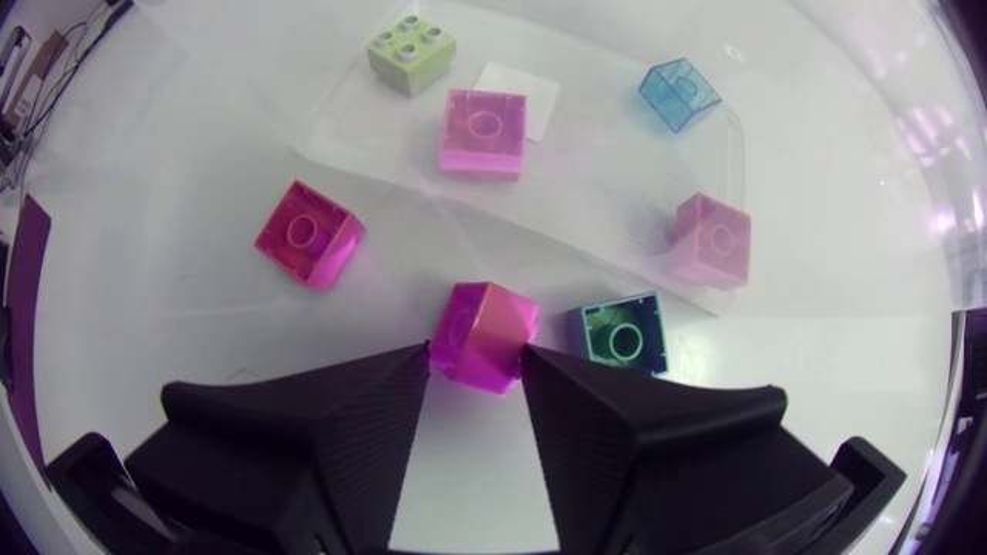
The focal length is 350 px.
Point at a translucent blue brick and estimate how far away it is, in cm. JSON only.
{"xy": [677, 93], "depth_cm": 13.5}
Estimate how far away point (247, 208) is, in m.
0.143
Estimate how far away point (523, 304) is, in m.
0.113
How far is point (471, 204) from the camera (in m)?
0.146
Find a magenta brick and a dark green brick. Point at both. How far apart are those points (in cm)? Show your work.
Magenta brick: at (485, 330), depth ≈ 10.9 cm
Dark green brick: at (626, 335), depth ≈ 11.8 cm
Gap in the image plane ≈ 5.2 cm
Depth gap = 11.8 - 10.9 = 0.9 cm
Straight-line distance = √(gap in the image plane² + depth gap²) = √(5.2² + 0.9²) = 5.3 cm
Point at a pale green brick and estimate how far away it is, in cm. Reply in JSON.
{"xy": [410, 57], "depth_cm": 13.7}
